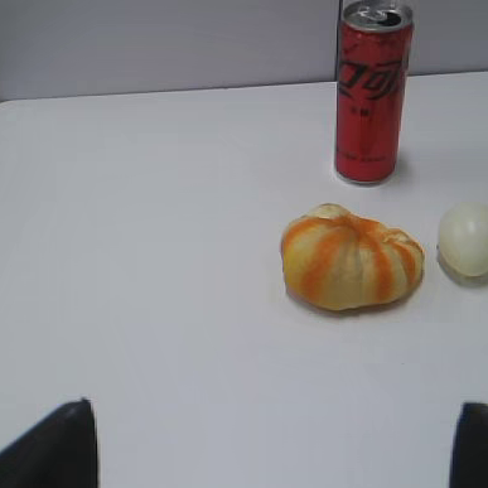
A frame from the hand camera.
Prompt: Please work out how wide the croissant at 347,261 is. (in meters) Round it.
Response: approx. 0.10 m

